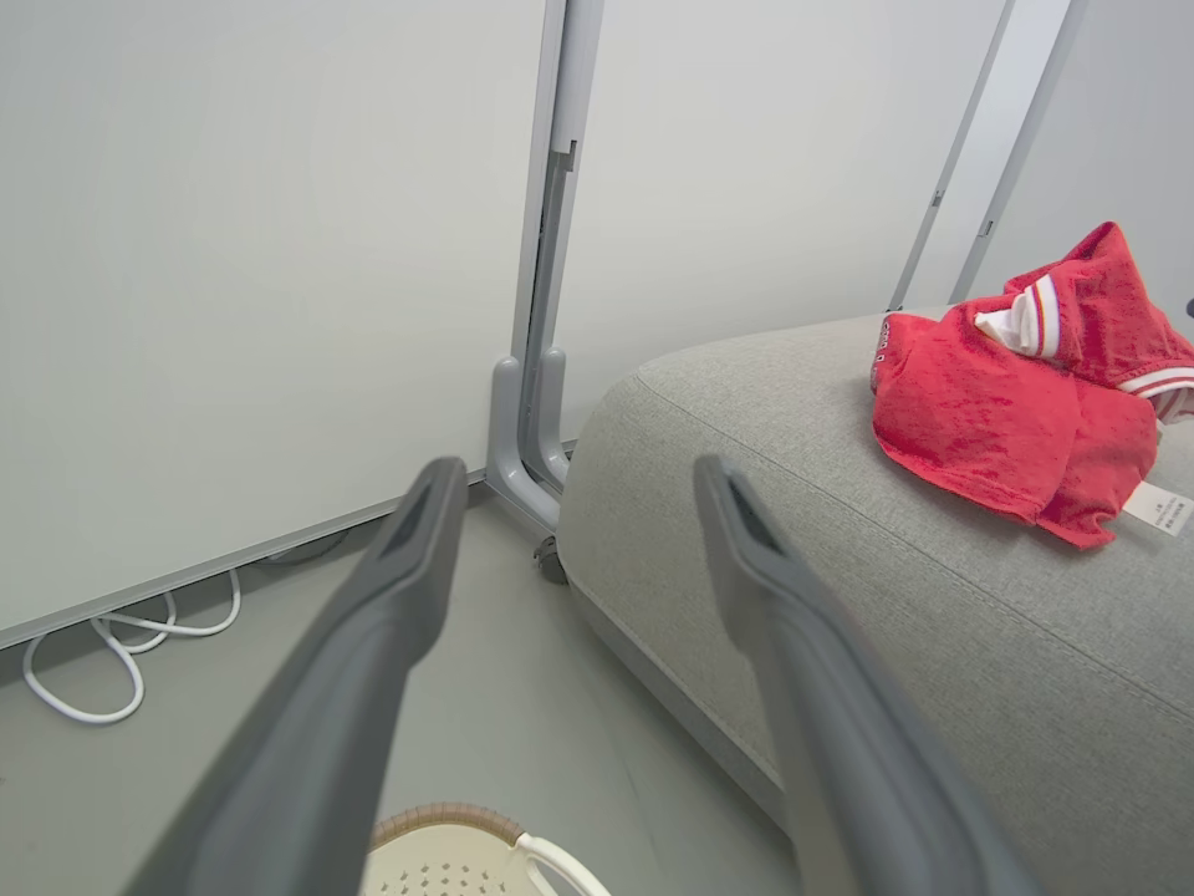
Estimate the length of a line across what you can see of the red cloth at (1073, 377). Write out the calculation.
Real span ≈ 18.8 cm
Opposite edges: (925, 479), (1163, 317)
Span in pixels = √((1163 − 925)² + (479 − 317)²) = 288 px
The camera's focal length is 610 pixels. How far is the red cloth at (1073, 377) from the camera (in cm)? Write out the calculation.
Depth = focal length × real span / span in pixels = 610 × 18.8 / 288 = 39.8 cm
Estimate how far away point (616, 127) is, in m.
0.713
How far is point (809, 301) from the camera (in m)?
1.219
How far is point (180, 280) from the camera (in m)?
0.483
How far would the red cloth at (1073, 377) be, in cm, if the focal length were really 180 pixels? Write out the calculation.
Depth = focal length × real span / span in pixels = 180 × 18.8 / 288 = 11.8 cm
